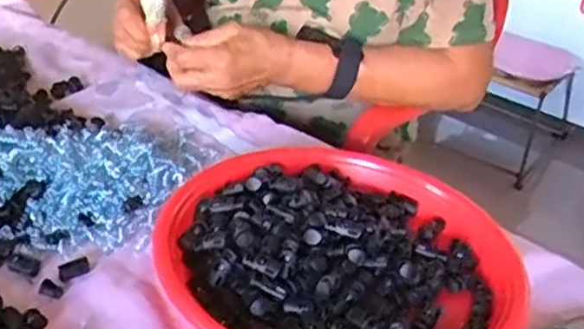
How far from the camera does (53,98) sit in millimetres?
658

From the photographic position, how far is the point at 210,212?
0.497 m

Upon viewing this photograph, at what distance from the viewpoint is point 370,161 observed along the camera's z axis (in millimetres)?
580

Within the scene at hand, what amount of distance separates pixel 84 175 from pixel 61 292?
0.348ft

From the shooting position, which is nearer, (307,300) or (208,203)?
(307,300)

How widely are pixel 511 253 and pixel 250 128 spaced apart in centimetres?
28.1

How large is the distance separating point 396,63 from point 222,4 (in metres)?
0.242

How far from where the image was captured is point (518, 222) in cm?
181.6

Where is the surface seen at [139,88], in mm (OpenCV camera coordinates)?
(-163, -81, 712)

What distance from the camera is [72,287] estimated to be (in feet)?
1.452

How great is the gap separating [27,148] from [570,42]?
1.625m

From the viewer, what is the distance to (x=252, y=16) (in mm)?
804

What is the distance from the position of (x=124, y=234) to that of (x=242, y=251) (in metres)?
0.096

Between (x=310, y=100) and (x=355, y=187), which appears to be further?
(x=310, y=100)

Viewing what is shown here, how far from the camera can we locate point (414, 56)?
731mm

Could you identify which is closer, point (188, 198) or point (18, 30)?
point (188, 198)

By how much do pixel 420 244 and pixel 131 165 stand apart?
236 millimetres

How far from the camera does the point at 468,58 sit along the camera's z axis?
73.0cm

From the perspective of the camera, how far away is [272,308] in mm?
429

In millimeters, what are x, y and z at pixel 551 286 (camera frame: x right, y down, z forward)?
(192, 91, 505)

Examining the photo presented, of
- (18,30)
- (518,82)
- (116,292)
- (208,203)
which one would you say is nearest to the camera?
(116,292)

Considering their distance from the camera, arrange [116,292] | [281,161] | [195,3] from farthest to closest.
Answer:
[195,3], [281,161], [116,292]

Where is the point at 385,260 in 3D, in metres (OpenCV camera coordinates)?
(0.066, 0.067, 0.475)
